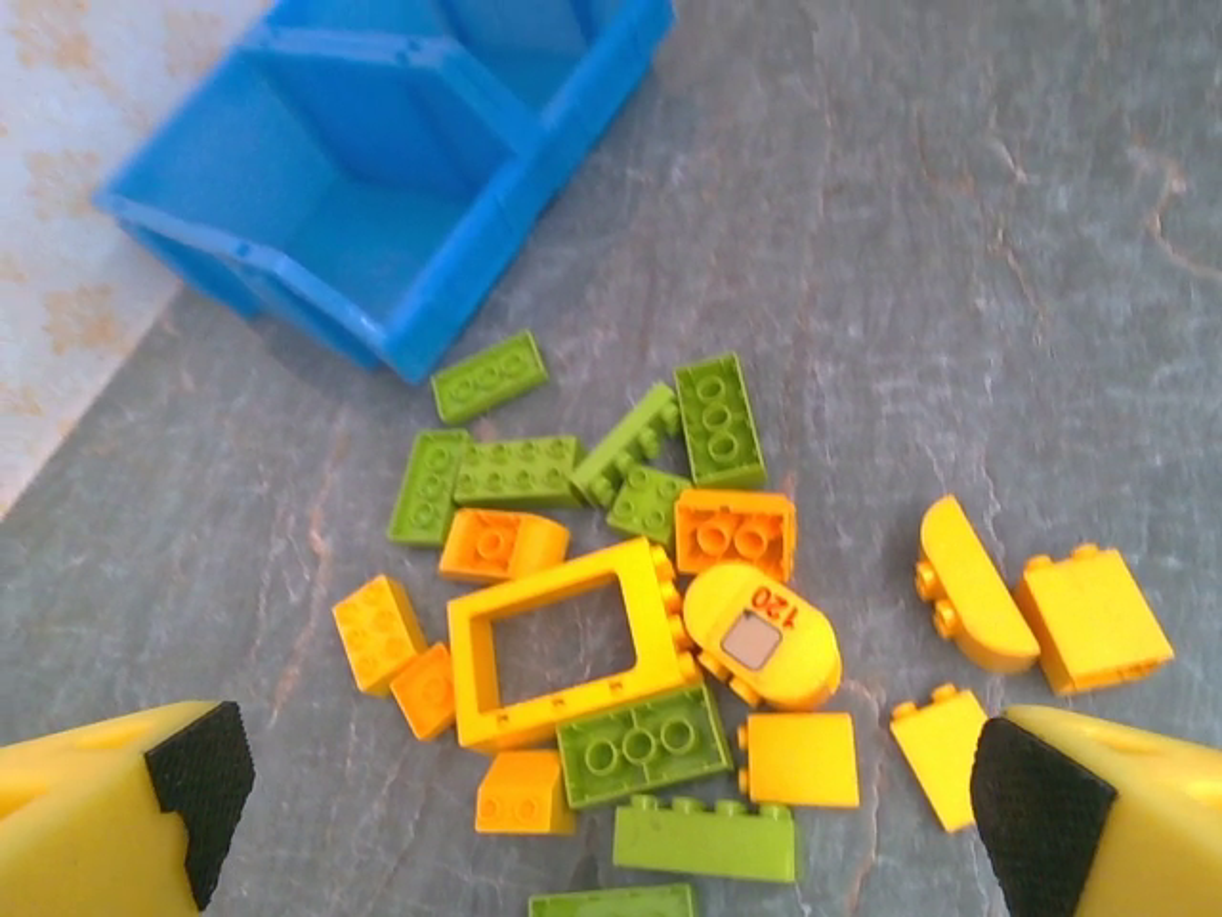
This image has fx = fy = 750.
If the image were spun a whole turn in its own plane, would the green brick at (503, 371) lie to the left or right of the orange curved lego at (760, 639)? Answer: left
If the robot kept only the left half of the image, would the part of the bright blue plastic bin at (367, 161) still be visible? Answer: yes
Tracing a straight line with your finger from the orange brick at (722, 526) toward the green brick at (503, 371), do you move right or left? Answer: left
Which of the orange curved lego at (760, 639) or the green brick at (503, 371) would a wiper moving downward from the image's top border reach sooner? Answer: the green brick
